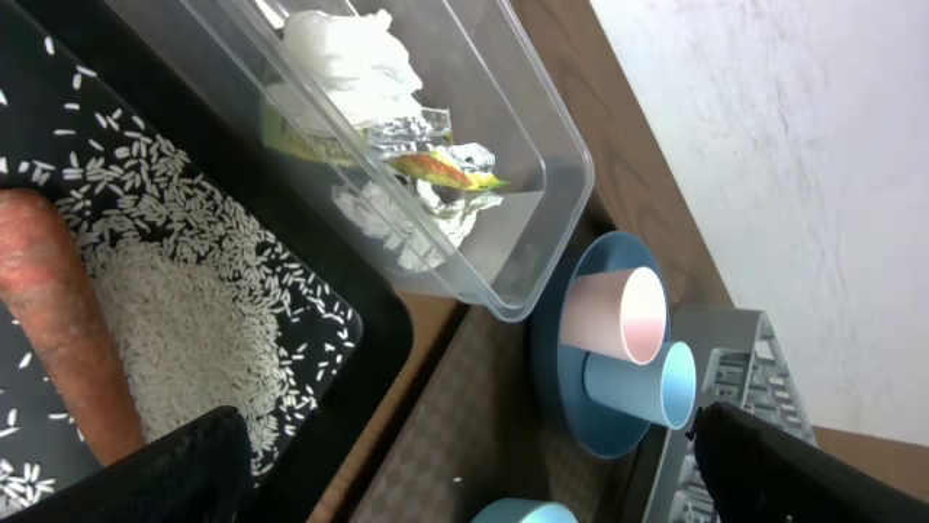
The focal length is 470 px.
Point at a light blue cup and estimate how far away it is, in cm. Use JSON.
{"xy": [649, 391], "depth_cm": 39.7}
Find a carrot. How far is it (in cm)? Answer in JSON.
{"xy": [47, 291], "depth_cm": 17.4}
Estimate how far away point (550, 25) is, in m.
0.448
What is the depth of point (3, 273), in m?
0.168
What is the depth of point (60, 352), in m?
0.180
